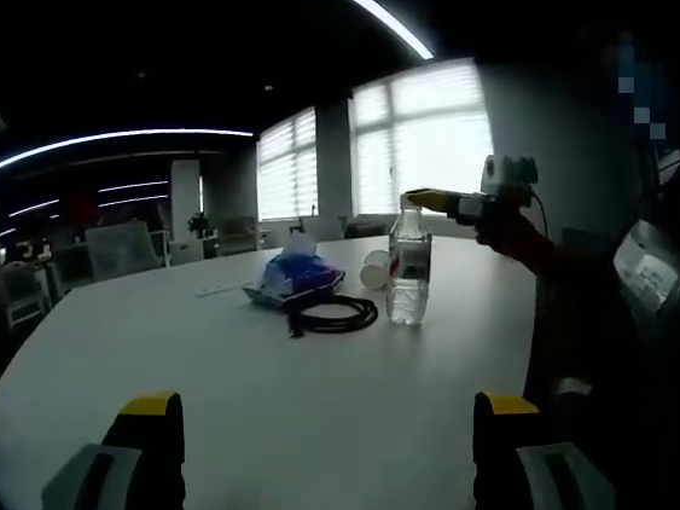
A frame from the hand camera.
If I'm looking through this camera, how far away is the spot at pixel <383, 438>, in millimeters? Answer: 140
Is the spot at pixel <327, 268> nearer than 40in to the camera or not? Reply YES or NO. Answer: YES
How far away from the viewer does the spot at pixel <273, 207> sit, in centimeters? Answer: 465
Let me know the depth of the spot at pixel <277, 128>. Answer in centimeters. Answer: 439
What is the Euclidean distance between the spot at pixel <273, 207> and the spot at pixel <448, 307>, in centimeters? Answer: 460
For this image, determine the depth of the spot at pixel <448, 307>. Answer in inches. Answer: 15
